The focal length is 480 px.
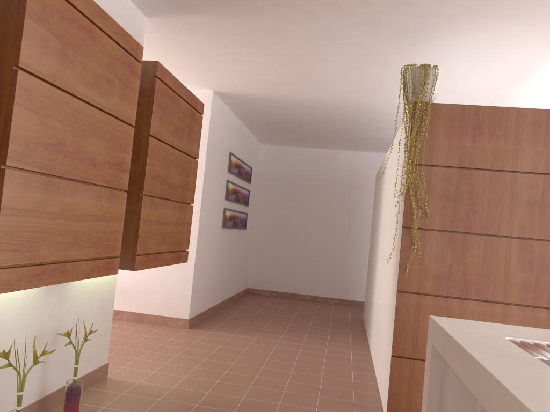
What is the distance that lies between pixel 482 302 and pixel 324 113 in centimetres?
318

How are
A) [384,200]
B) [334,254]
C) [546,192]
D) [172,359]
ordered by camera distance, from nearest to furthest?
[546,192] → [172,359] → [384,200] → [334,254]

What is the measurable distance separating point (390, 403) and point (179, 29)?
2.93 metres

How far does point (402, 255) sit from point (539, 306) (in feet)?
2.81

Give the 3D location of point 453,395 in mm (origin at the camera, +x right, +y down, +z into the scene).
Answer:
(653, 693, 1743)

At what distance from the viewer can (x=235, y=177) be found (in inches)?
250

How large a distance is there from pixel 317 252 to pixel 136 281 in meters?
3.47

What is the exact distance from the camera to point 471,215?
2925 mm

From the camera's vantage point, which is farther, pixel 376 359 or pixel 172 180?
pixel 376 359

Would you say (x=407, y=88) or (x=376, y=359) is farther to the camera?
(x=376, y=359)

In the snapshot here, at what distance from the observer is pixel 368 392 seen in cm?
345

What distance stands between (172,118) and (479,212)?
6.53 ft

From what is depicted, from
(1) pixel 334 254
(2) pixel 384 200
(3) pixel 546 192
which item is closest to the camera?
(3) pixel 546 192

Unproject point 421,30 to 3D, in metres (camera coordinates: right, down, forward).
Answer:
(0.96, -1.15, 3.12)

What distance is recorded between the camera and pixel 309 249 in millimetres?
7757

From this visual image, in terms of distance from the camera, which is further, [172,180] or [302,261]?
[302,261]

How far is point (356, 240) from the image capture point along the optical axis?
766cm

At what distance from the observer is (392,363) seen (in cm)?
294

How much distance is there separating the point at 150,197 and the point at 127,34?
93 cm

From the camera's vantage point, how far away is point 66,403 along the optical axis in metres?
2.48

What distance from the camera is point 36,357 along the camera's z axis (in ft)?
7.04

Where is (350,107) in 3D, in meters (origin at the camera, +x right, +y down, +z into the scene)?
(0.82, -1.07, 5.15)

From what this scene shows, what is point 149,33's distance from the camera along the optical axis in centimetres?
362
